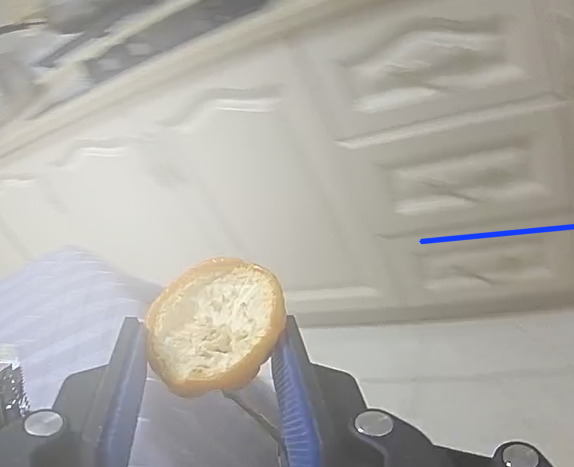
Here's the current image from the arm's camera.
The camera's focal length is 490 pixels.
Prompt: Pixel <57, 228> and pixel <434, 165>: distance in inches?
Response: 42.6

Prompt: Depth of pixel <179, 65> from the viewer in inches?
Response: 34.0

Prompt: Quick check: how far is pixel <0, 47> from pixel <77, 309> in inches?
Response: 66.8

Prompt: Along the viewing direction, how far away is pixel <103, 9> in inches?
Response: 43.8

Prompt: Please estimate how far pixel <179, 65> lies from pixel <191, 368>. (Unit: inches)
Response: 33.4

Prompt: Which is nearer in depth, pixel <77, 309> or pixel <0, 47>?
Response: pixel <77, 309>

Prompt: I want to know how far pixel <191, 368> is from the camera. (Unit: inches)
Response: 4.2

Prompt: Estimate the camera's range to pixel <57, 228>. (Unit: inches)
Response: 53.9

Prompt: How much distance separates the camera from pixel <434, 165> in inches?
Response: 33.6

